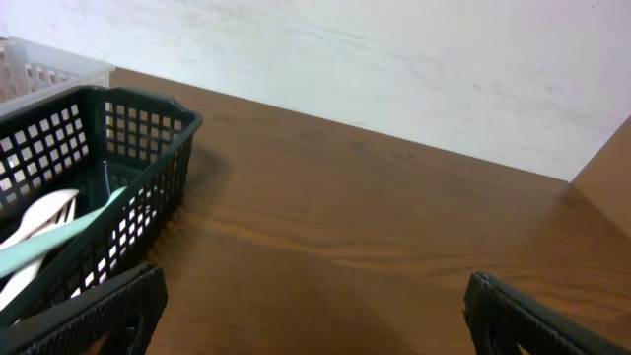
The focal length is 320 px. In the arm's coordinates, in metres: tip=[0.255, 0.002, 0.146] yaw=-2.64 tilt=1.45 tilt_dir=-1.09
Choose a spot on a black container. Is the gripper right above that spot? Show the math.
Black container: at (100, 139)
Spot straight below the gripper: below the image
Error right in the image ≈ -0.213 m
Error up in the image ≈ 0.242 m
Image right, in the arm's axes = (cos(yaw), sin(yaw)) = (cos(-2.64), sin(-2.64)) = (-0.877, -0.481)
Image up, in the arm's axes = (-sin(yaw), cos(yaw)) = (0.481, -0.877)
Move = error right × image right + error up × image up = -0.213 × (-0.877, -0.481) + 0.242 × (0.481, -0.877) = (0.303, -0.110) m
New position = tip + move = (0.255, 0.002) + (0.303, -0.110) = (0.558, -0.108) m
Distance to move = √(0.303² + (-0.110)²) = 0.322 m
Lined up (within 0.02 m)? 0.322 ≥ 0.02, so no
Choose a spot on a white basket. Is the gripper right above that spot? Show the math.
White basket: at (42, 69)
Spot straight below the gripper: below the image
Error right in the image ≈ -0.302 m
Error up in the image ≈ 0.302 m
Image right, in the arm's axes = (cos(yaw), sin(yaw)) = (cos(-2.64), sin(-2.64)) = (-0.877, -0.481)
Image up, in the arm's axes = (-sin(yaw), cos(yaw)) = (0.481, -0.877)
Move = error right × image right + error up × image up = -0.302 × (-0.877, -0.481) + 0.302 × (0.481, -0.877) = (0.410, -0.120) m
New position = tip + move = (0.255, 0.002) + (0.410, -0.120) = (0.665, -0.118) m
Distance to move = √(0.410² + (-0.120)²) = 0.427 m
Lined up (within 0.02 m)? 0.427 ≥ 0.02, so no
